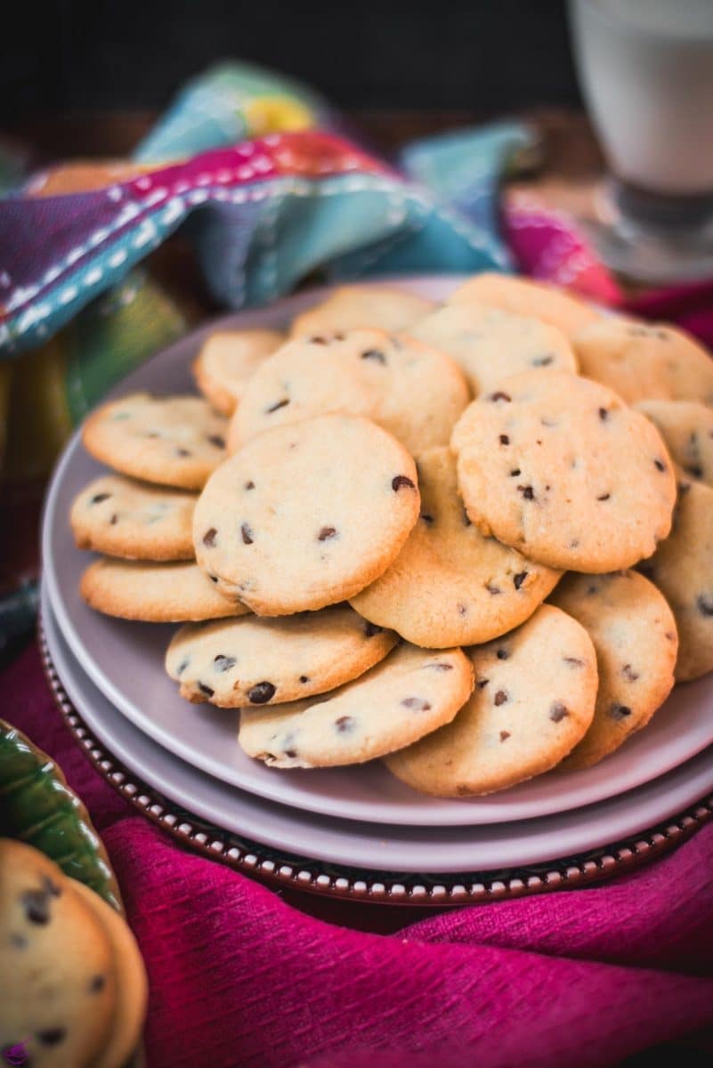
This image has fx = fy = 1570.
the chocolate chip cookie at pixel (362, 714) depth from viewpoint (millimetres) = 417
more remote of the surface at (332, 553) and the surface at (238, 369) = surface at (238, 369)
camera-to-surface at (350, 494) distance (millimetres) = 446
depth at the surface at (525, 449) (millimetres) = 457
